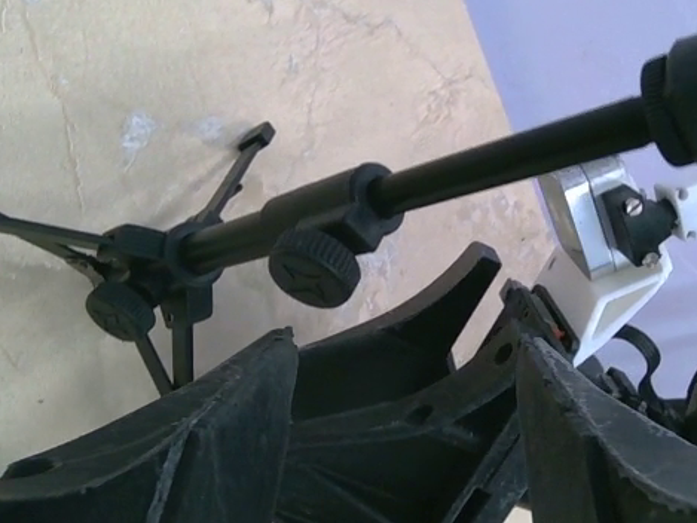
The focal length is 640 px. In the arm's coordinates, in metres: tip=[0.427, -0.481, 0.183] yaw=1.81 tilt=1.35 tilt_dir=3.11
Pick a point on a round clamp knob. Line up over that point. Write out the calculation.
Round clamp knob: at (314, 268)
Going straight down, the gripper lands at: (90, 404)
Offset right in the picture ~ -0.010 m, after correcting for the viewing angle (in raw pixels, the point is right of the landing spot)
Offset up in the picture ~ 0.023 m
Picture right, in the arm's axes = (cos(yaw), sin(yaw)) = (cos(1.81), sin(1.81)) = (-0.237, 0.972)
Picture up, in the arm's axes = (-sin(yaw), cos(yaw)) = (-0.972, -0.237)
Move = offset right * picture right + offset up * picture up = -0.010 * (-0.237, 0.972) + 0.023 * (-0.972, -0.237) = (-0.020, -0.015) m
Goal = tip + move = (0.427, -0.481) + (-0.020, -0.015) = (0.407, -0.496) m
Length of the move = sqrt((-0.020)**2 + (-0.015)**2) = 0.025 m
Lined up before the move (within 0.02 m)? 0.025 >= 0.02, so no
